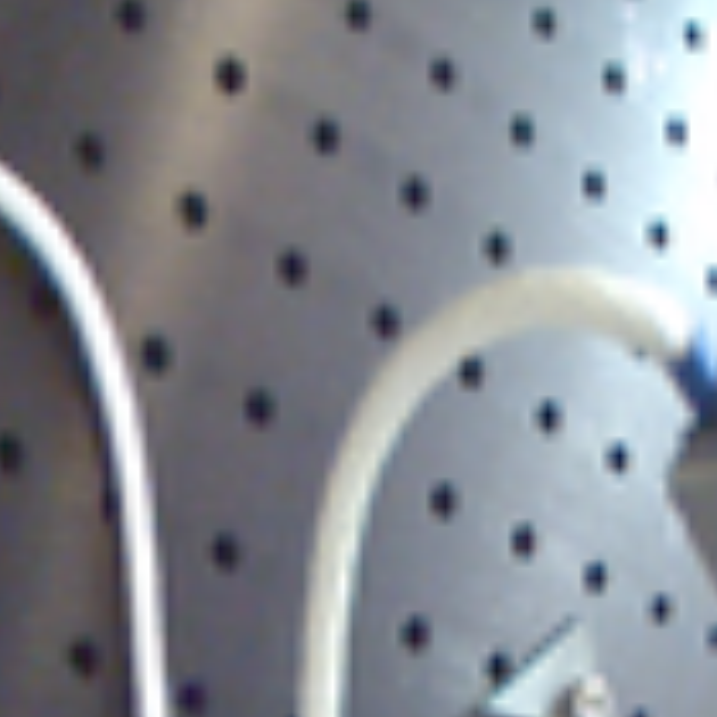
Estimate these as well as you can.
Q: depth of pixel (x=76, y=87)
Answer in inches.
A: 8.5 in
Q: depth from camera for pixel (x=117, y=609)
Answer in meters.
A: 0.215 m
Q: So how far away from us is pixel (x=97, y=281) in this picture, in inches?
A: 8.6 in
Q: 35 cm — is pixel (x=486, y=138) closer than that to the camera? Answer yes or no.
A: yes
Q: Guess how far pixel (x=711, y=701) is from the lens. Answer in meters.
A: 0.290 m
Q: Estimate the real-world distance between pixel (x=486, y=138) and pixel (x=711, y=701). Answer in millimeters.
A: 137 mm
